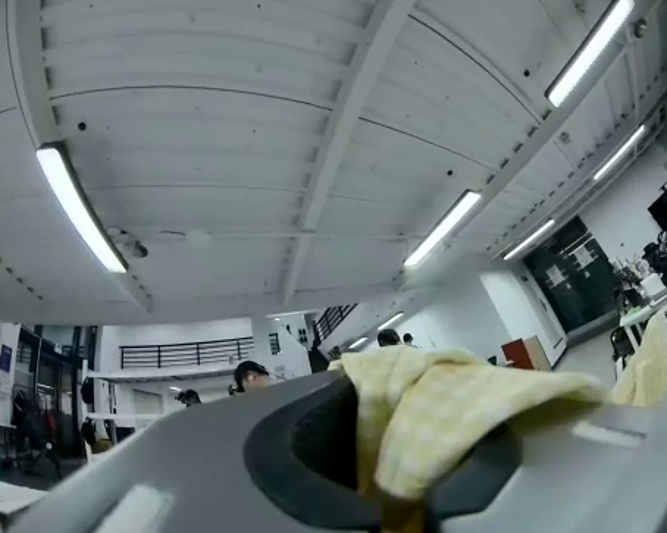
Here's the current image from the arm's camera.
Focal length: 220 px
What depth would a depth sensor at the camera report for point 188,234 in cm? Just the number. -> 157
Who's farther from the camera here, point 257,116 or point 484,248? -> point 484,248
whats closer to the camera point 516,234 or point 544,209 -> point 544,209
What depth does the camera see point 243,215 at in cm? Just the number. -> 193
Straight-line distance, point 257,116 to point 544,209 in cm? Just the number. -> 459
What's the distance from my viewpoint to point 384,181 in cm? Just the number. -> 193
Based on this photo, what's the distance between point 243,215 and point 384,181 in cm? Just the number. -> 131
